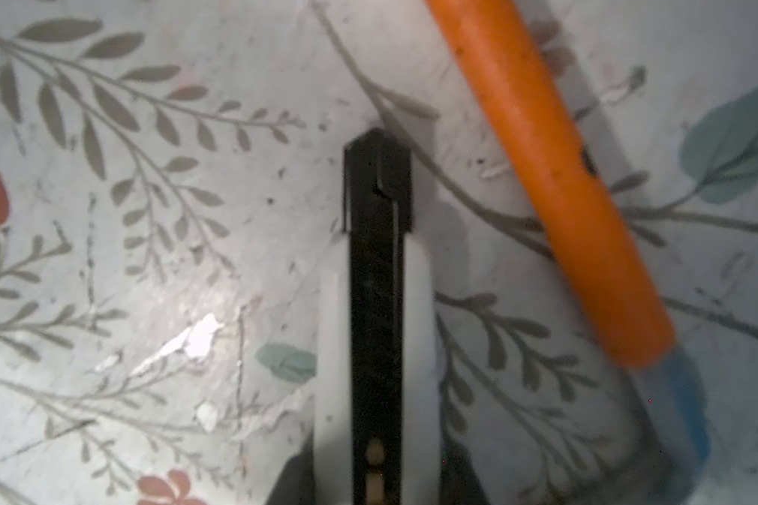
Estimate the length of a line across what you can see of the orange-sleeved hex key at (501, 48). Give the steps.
Physical size ≈ 1.0 cm
Opposite edges: (461, 69), (529, 34)
Apparent size = sqrt((529 - 461)^2 + (69 - 34)^2) = 76 px
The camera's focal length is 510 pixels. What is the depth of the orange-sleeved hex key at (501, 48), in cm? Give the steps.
Depth = focal length * physical size / apparent size = 510 * 1.0 / 76 = 6.7 cm
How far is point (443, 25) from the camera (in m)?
0.071
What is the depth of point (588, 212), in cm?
7.4
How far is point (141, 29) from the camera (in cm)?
7.9
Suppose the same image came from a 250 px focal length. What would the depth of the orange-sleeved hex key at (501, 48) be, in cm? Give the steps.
Depth = focal length * physical size / apparent size = 250 * 1.0 / 76 = 3.3 cm
